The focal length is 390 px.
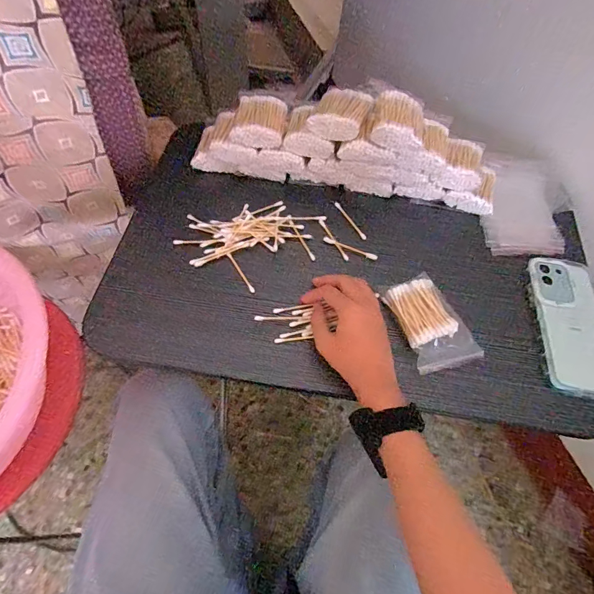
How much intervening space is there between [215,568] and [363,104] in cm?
56.4

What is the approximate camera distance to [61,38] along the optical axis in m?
0.39

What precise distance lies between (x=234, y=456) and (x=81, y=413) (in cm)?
34.4

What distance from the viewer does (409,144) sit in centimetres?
44.5

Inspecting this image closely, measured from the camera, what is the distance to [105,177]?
0.54 metres

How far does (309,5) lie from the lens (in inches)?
56.48

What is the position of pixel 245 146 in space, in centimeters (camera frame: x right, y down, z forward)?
(-6.6, -19.2, 49.3)

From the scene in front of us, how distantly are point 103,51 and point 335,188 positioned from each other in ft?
1.03

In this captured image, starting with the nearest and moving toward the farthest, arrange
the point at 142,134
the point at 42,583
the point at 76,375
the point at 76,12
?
the point at 76,12, the point at 76,375, the point at 142,134, the point at 42,583

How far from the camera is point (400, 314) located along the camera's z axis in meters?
0.43

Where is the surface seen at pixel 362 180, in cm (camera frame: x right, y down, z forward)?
(8.7, -15.5, 51.0)

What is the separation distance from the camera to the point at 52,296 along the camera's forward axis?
73.0 centimetres

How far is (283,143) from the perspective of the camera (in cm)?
48.7

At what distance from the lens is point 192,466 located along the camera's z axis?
1.578 feet

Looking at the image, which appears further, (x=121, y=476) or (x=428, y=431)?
(x=428, y=431)

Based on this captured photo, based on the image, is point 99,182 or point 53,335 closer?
point 53,335

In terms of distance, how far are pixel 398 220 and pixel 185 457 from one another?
412 millimetres

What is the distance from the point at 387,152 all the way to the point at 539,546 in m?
0.79

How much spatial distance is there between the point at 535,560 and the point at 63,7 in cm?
109.1

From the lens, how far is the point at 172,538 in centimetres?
42.7

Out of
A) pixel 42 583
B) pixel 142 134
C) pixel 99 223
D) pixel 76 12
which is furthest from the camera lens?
pixel 42 583

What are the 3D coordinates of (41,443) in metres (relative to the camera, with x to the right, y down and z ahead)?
(-0.280, 0.160, 0.421)

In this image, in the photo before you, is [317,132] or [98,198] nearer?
[317,132]
